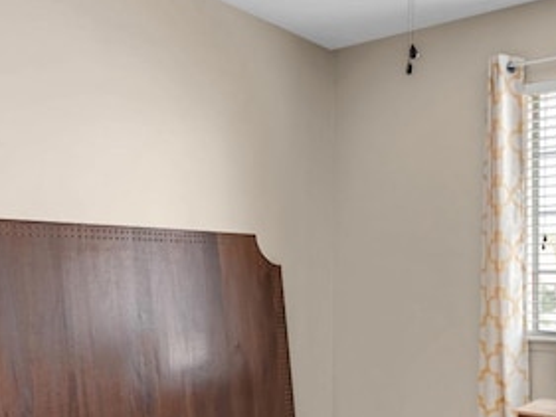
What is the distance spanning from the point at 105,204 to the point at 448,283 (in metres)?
1.75

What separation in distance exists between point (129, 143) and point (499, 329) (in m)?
1.89

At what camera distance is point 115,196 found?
2.89 metres

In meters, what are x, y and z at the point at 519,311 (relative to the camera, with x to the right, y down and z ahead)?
(1.17, 0.50, 3.00)

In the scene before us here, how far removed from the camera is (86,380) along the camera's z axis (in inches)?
102

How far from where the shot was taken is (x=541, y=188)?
10.4 ft

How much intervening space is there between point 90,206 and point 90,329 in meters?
0.51

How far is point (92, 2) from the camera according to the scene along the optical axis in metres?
2.88

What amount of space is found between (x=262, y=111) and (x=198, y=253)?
93 centimetres

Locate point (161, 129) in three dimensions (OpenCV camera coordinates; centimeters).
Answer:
(-51, -35, 310)

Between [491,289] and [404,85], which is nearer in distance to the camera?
[491,289]

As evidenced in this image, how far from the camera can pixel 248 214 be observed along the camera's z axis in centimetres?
347

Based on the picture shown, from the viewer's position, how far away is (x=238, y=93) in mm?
3479

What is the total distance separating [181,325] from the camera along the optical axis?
9.64 feet

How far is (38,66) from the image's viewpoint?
8.85ft

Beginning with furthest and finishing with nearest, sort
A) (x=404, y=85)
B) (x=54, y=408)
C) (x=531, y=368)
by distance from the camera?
1. (x=404, y=85)
2. (x=531, y=368)
3. (x=54, y=408)

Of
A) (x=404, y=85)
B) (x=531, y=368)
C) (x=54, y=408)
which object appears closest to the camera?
(x=54, y=408)

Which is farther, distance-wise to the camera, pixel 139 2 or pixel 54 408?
pixel 139 2

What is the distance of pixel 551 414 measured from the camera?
8.36ft

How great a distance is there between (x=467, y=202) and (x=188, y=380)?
1.67 meters

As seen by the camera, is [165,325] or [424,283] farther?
[424,283]

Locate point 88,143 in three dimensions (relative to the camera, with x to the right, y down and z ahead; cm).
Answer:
(-76, -25, 282)

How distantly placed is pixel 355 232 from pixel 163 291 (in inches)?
52.8
